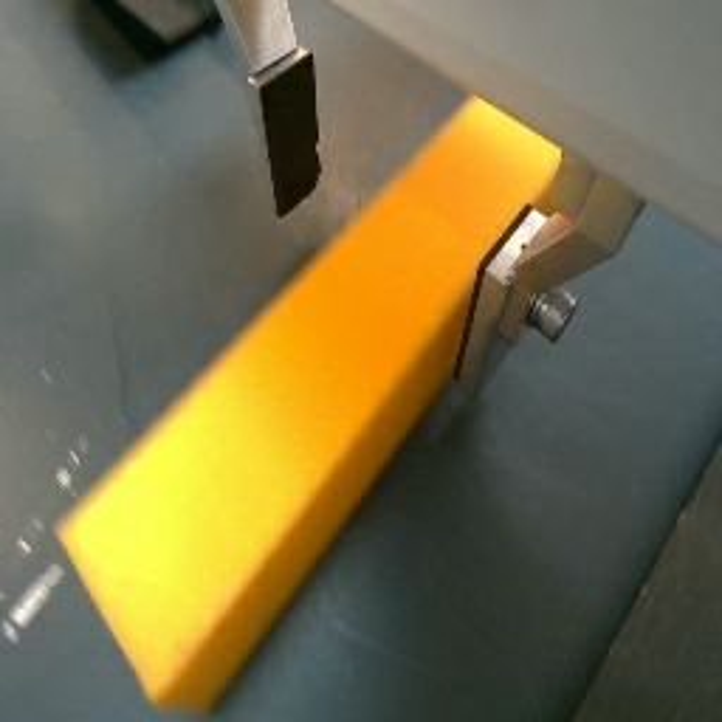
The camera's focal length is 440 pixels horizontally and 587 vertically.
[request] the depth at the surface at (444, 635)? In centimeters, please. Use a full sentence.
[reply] In this image, the depth of the surface at (444, 635) is roughly 12.0cm.
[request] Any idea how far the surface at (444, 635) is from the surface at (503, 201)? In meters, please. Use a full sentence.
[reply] The real-world distance between the surface at (444, 635) and the surface at (503, 201) is approximately 0.097m.
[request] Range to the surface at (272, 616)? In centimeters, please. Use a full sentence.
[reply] The z-distance from the camera to the surface at (272, 616) is 11.8cm.
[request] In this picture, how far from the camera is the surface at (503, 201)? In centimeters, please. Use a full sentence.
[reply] Relative to the camera, the surface at (503, 201) sits at a depth of 13.5cm.
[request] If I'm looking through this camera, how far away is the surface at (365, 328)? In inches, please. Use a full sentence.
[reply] The distance between the lens and the surface at (365, 328) is 4.6in.
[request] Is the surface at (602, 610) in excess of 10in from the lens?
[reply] Nope.
